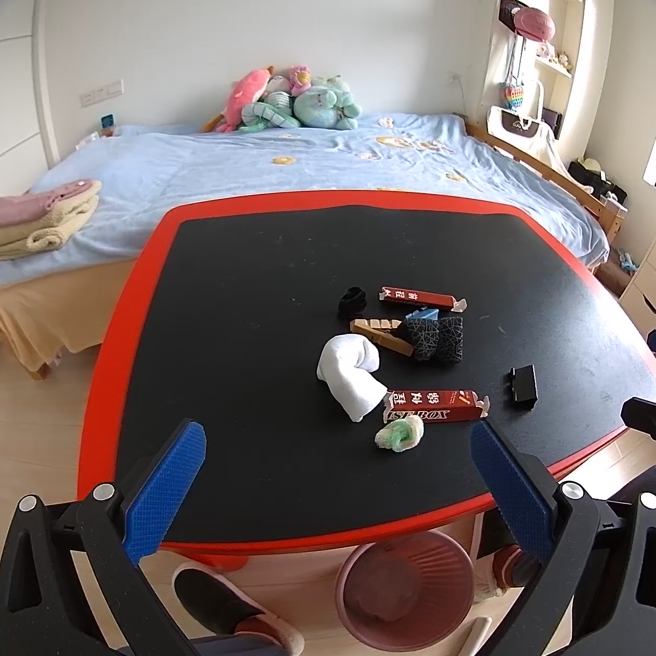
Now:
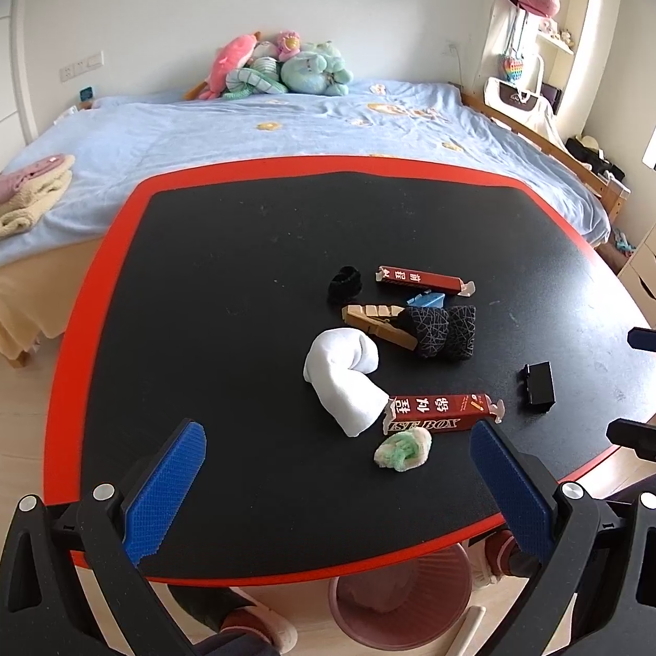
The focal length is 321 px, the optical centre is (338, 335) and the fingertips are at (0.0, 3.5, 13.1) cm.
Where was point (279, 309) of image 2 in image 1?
[295, 322]
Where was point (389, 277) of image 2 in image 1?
[390, 296]
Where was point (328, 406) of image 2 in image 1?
[336, 394]
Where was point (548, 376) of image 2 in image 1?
[531, 377]
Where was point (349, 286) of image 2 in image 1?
[356, 303]
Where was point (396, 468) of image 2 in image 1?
[393, 448]
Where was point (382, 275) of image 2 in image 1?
[384, 295]
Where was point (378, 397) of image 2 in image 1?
[378, 388]
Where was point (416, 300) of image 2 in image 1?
[414, 315]
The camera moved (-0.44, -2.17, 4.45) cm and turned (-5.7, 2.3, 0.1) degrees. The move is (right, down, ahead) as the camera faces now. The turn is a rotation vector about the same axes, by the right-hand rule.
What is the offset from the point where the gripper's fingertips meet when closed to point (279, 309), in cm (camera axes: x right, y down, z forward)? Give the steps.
In image 1: (295, 322)
Lens distortion: small
Without the rotation = (295, 322) rotated by (5.7, -2.3, -0.1) degrees = (281, 290)
Parallax in y = 290 - 309 = -19 px
Pixels from centre = 290 - 335 = -45 px
Depth = (focal length · move down - pixels from centre · move ahead) / parallax = (321 · (-2.17) - (-45) · 4.45) / (-19) = (-696.57 - (-200.25)) / (-19) = -496.32 / (-19) = 26.1 cm
Right of the camera = (x - centre x) · depth / focal length = (279 - 338) · 26.1 / 321 = -4.8 cm
Down from the camera = (y - centre y) · depth / focal length = (309 - 335) · 26.1 / 321 = -2.1 cm
Offset = (right, down, depth) - fingertips = (-4.8, -2.1, 26.1) - (0.0, 3.5, 13.1) = (-4.8, -5.6, 13.0) cm
Between the fingers? no
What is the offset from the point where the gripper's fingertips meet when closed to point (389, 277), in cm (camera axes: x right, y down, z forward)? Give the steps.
In image 1: (390, 296)
Lens distortion: too large to triangulate
Estimated depth ≈ 27.6 cm
Right of the camera = (x - centre x) · depth / focal length = (389 - 338) · 27.6 / 321 = 4.4 cm
Down from the camera = (y - centre y) · depth / focal length = (277 - 335) · 27.6 / 321 = -5.0 cm
Offset = (right, down, depth) - fingertips = (4.4, -5.0, 27.6) - (0.0, 3.5, 13.1) = (4.4, -8.5, 14.5) cm
Between the fingers? no
